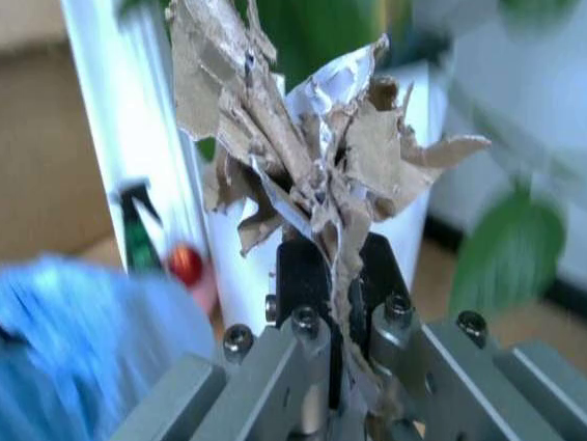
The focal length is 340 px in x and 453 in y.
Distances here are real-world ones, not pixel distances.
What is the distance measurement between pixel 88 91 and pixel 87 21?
0.311ft

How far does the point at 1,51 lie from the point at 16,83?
0.190ft

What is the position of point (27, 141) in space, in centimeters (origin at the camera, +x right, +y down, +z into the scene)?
(-58.7, -13.0, 71.8)

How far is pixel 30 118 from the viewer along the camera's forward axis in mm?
710

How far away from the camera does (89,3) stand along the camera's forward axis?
59.7 centimetres

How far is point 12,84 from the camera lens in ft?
2.194

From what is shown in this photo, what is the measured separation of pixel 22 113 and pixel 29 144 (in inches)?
2.03

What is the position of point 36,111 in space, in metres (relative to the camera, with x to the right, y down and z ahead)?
(-0.561, -0.178, 0.713)

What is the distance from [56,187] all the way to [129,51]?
34.3 centimetres

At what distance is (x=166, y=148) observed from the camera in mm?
688

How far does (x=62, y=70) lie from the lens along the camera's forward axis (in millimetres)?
723

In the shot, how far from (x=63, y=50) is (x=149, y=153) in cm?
25.8

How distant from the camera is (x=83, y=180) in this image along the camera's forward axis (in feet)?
2.680

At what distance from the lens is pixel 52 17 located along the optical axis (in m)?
0.660

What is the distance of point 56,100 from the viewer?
0.732m

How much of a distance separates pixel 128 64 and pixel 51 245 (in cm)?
42.3

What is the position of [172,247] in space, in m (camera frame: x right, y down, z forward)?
(-0.270, 0.045, 0.738)

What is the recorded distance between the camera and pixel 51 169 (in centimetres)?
76.4
